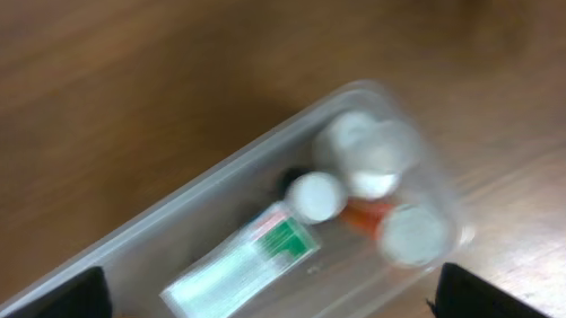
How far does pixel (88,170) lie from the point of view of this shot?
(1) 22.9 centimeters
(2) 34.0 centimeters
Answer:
2
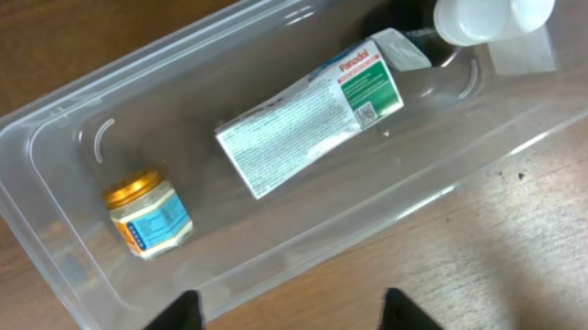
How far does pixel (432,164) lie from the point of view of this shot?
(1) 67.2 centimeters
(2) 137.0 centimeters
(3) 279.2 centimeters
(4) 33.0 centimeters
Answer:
4
